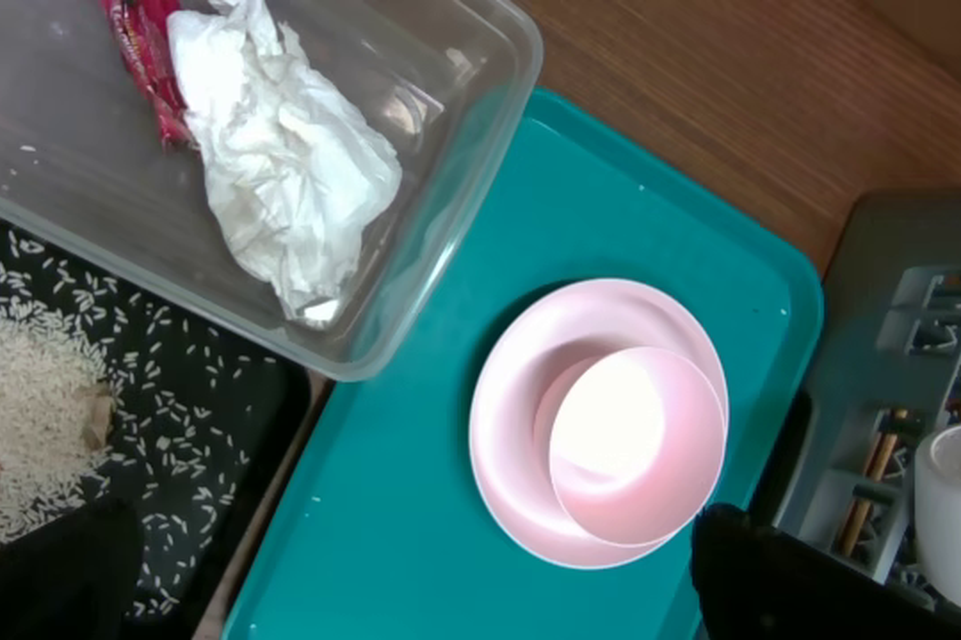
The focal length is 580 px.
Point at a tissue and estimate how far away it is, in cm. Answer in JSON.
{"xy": [301, 166], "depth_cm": 30.0}
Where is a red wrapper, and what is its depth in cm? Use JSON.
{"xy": [146, 61], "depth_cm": 27.5}
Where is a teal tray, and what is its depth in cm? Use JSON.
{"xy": [388, 560], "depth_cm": 35.9}
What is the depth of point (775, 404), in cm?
41.7
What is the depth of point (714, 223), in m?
0.40
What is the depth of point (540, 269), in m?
0.38
